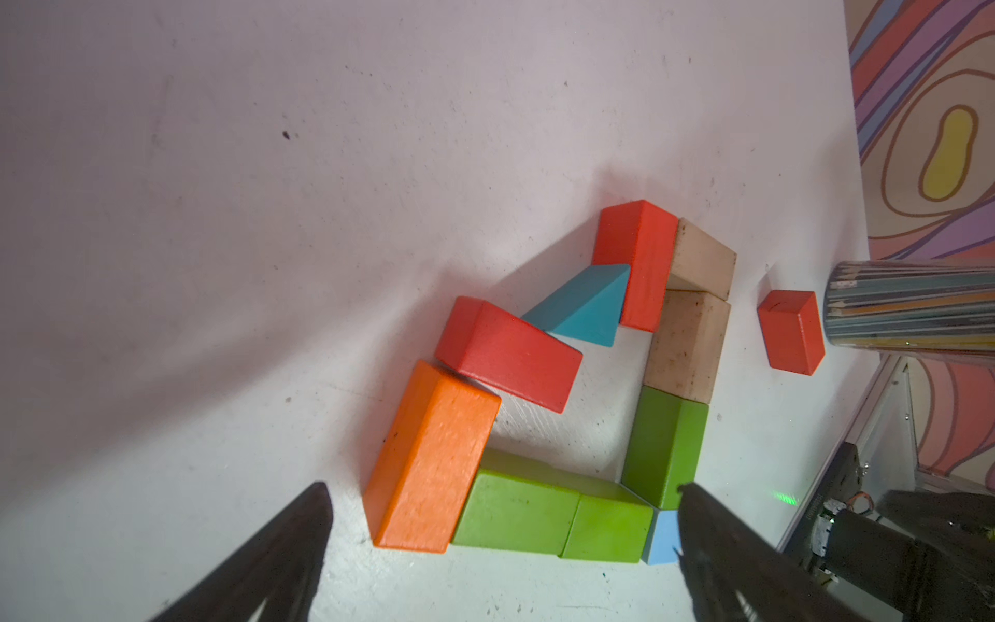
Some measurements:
how long the small red block located at (x=789, y=309) in real life
Use centimeters. Round it. About 7 cm
Would a 2 cm slot accommodate the orange brick located at (x=416, y=493) widthwise? Answer yes or no. No
How far from the camera would you say the small red block located at (x=789, y=309) is in centimeters? Round it. About 27 cm
